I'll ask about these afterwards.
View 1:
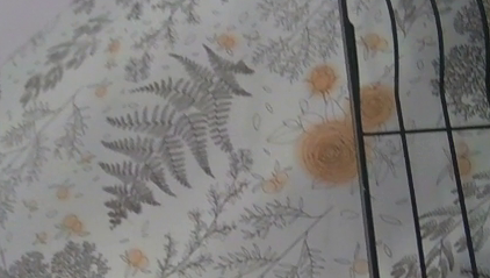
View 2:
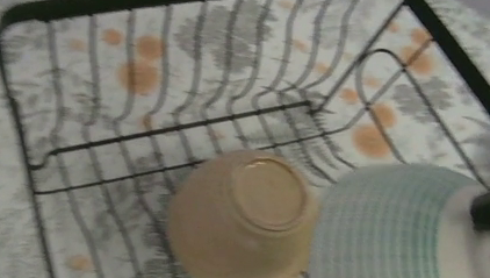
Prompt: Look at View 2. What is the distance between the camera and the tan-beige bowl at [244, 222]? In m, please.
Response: The depth is 0.332 metres.

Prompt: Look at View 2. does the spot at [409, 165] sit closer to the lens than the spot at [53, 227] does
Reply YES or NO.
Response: YES

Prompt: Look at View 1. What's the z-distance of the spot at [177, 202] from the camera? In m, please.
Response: Its depth is about 0.352 metres.

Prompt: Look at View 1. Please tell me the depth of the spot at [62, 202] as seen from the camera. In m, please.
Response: The depth is 0.366 metres.

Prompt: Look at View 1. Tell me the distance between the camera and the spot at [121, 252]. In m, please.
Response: I'd estimate 0.343 metres.

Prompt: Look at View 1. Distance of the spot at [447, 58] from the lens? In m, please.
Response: 0.363 metres from the camera.

